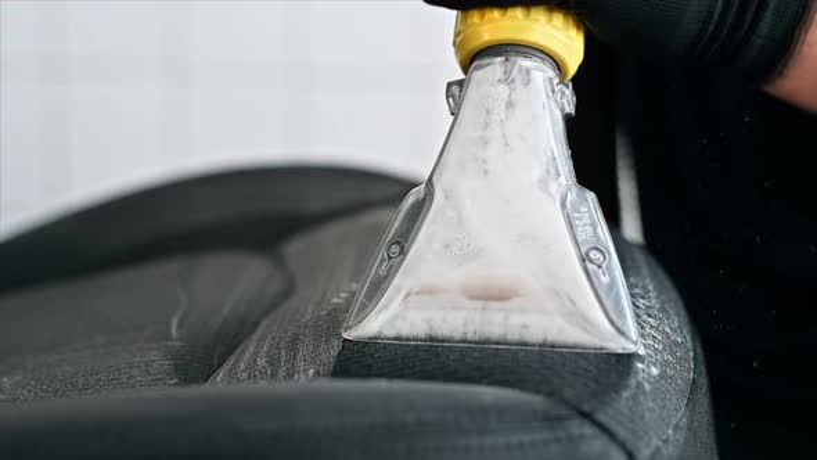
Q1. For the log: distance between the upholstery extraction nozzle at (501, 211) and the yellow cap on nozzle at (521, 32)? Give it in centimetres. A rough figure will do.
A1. 7

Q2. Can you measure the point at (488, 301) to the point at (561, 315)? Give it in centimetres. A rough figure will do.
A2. 3

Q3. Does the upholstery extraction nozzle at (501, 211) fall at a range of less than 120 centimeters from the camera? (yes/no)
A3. yes

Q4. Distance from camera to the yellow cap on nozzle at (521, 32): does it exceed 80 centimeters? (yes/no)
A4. no

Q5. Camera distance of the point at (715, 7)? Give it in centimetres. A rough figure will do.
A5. 62

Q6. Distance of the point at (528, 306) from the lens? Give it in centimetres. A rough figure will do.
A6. 57

